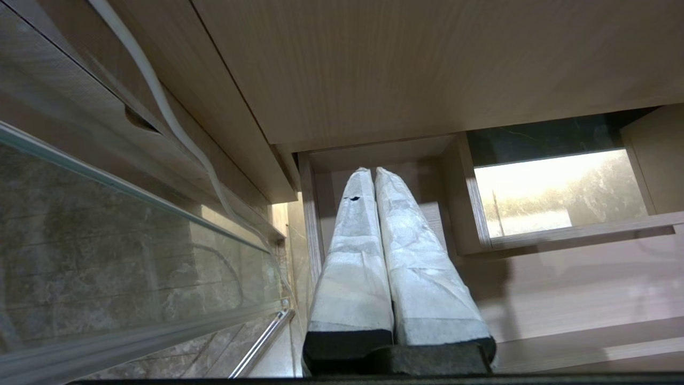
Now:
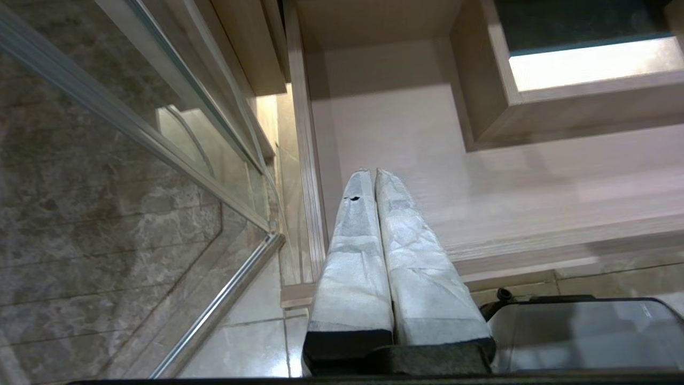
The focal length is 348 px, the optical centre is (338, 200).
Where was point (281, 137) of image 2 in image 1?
[291, 219]
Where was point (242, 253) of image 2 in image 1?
[258, 327]
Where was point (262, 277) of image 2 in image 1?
[274, 346]
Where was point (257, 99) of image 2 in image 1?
[272, 205]
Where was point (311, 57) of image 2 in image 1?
[322, 177]
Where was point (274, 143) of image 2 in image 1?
[285, 226]
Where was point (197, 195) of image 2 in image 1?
[219, 271]
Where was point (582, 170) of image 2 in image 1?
[547, 282]
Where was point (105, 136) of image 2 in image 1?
[136, 216]
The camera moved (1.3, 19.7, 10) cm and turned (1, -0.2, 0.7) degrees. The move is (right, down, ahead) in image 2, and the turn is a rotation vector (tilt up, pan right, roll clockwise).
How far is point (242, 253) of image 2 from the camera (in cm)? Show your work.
In image 1: (258, 327)
Lens distortion: small
Without the rotation = (258, 327) rotated by (-1, 0.2, -0.7) degrees = (260, 335)
Disparity in y = 335 − 253 = 82 px
Pixels from centre = 335 − 200 = 135 px
Depth = (focal length × move down − pixels from centre × move ahead) ÷ disparity = (348 × 19.7 − 135 × 10) ÷ 82 = (6855.6 − 1350) ÷ 82 = 5505.6 ÷ 82 = 67.1 cm
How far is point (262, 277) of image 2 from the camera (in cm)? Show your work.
In image 1: (274, 346)
Lens distortion: small
Without the rotation = (274, 346) rotated by (-1, 0.2, -0.7) degrees = (277, 354)
Disparity in y = 354 − 277 = 77 px
Pixels from centre = 354 − 200 = 154 px
Depth = (focal length × move down − pixels from centre × move ahead) ÷ disparity = (348 × 19.7 − 154 × 10) ÷ 77 = (6855.6 − 1540) ÷ 77 = 5315.6 ÷ 77 = 69.0 cm
